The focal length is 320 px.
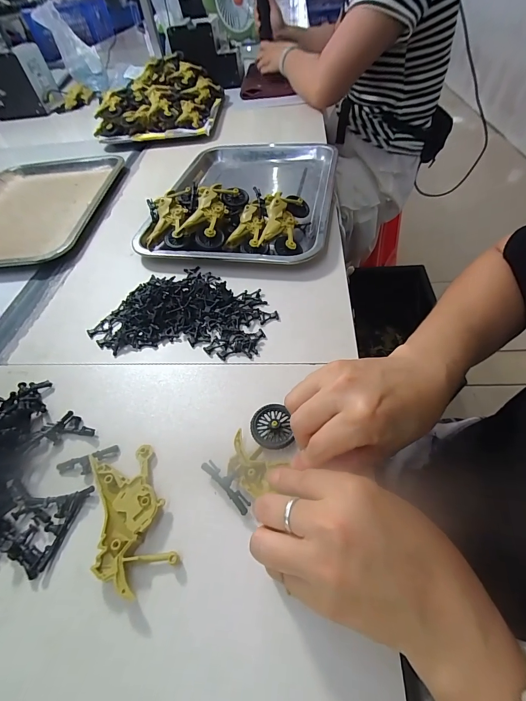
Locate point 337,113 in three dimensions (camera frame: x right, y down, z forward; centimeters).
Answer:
(21.9, -69.3, 91.4)

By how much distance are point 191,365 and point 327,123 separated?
38.90 inches

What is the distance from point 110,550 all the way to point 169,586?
47mm

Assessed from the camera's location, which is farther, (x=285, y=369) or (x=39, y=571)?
(x=285, y=369)

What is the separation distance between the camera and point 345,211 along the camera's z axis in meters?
0.89

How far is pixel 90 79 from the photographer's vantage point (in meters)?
1.05

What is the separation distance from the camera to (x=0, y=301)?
42.1cm

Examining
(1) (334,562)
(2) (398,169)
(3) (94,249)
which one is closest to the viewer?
(1) (334,562)

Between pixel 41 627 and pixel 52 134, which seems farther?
pixel 52 134

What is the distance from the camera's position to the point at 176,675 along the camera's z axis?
183 millimetres

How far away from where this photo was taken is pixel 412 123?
2.767 feet

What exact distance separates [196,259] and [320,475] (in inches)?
12.34

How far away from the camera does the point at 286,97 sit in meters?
0.84

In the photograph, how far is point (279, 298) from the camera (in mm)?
365

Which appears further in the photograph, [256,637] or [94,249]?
[94,249]

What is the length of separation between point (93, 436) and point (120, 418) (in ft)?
0.08

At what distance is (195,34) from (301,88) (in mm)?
368

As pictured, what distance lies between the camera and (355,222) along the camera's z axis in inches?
36.98

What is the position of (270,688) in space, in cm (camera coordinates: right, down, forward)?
(0.4, 18.4, 17.6)

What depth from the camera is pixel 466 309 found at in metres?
0.27

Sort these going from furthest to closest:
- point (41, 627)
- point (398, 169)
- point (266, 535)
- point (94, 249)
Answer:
point (398, 169) > point (94, 249) > point (41, 627) > point (266, 535)

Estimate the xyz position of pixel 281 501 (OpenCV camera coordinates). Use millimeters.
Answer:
(10, 87, 184)

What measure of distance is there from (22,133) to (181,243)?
1026 millimetres
